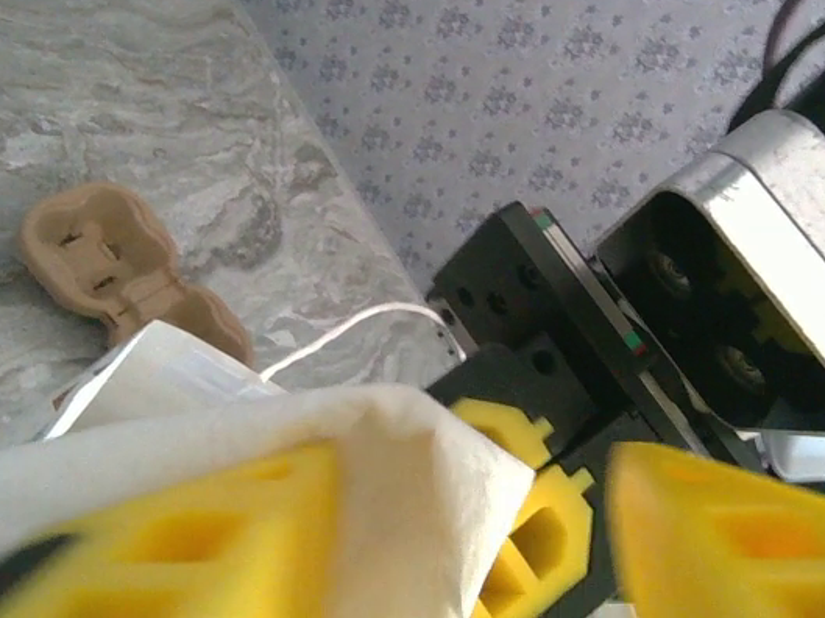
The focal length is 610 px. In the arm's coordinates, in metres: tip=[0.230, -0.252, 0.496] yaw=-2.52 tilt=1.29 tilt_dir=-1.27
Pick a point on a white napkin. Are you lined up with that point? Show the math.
White napkin: at (435, 495)
Spot straight below the gripper: (477, 476)
Gap right in the picture: about -0.007 m
Gap up in the picture: about -0.003 m
Picture right, in the arm's axes = (cos(yaw), sin(yaw)) = (cos(-2.52), sin(-2.52)) = (-0.813, -0.582)
Picture up, in the arm's axes = (-sin(yaw), cos(yaw)) = (0.582, -0.813)
Move = gap right * picture right + gap up * picture up = -0.007 * (-0.813, -0.582) + (-0.003) * (0.582, -0.813) = (0.004, 0.007) m
Goal = tip + move = (0.230, -0.252) + (0.004, 0.007) = (0.234, -0.245) m
Length of the move = sqrt(0.004^2 + 0.007^2) = 0.008 m
Lined up (within 0.02 m)? 0.008 < 0.02, so yes
